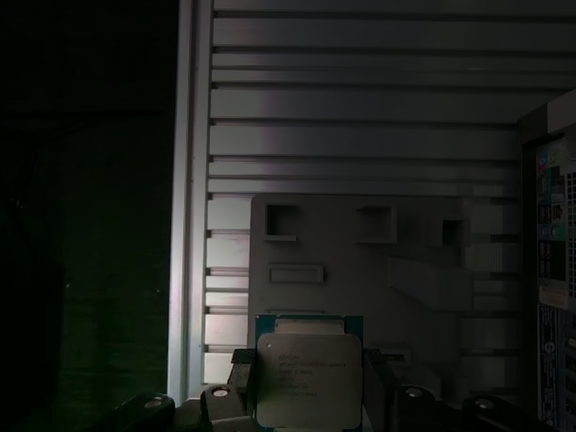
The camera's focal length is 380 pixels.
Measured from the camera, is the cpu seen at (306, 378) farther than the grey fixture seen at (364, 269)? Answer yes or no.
No.
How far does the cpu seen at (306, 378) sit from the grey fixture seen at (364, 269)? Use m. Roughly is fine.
About 0.25 meters, straight-line.
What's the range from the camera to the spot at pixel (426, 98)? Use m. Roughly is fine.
Close to 0.40 meters.
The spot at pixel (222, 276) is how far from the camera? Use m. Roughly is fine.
The depth is 0.39 meters.
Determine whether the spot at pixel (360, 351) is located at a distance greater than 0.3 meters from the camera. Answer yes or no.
No.
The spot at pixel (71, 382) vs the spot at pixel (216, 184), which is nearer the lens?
That's the spot at pixel (216, 184).
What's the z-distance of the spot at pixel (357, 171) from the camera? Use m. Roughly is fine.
0.40 meters from the camera.
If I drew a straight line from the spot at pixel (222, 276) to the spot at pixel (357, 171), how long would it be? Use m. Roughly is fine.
Looks like 0.18 meters.
